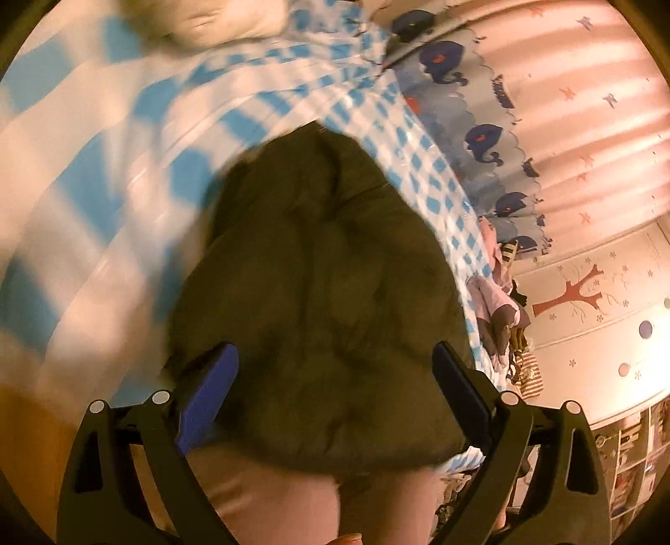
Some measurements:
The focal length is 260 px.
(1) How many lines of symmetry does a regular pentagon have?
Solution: A regular pentagon has five lines of symmetry.
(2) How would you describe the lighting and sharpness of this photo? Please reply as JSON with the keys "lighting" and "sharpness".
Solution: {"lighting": "warm indoor light", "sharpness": "somewhat soft, with blur in places"}
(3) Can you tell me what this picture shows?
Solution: A gripper is held over a dark piece of fabric on a blue-and-white checked bed, in a room with a patterned curtain, a tree decoration on the wall and shelves in the background.
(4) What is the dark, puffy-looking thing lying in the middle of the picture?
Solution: It looks like a dark piece of fabric, possibly a folded garment, lying on the bed.
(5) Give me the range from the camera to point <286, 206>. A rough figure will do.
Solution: 20 centimeters
